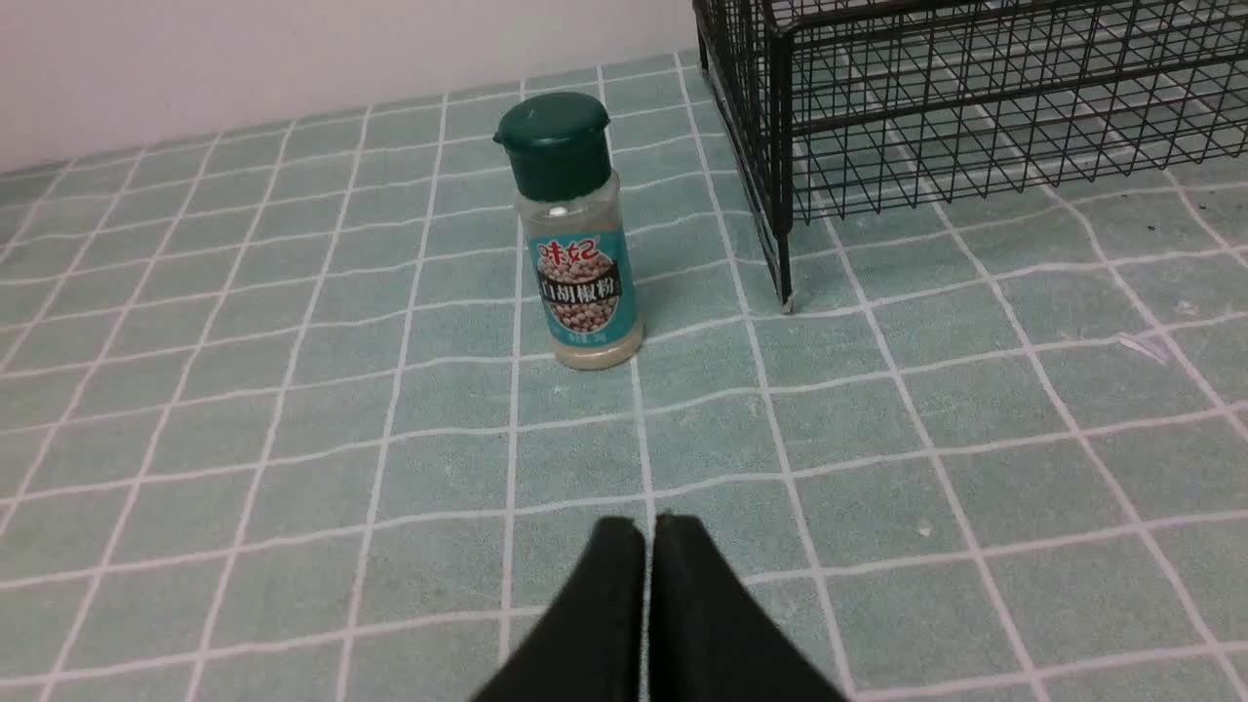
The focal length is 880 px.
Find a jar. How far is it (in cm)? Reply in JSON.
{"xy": [552, 130], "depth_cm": 28.1}
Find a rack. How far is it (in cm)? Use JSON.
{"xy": [1137, 103], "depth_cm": 45.0}
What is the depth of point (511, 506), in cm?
29.9
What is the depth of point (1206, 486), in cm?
27.3
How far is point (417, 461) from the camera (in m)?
0.320
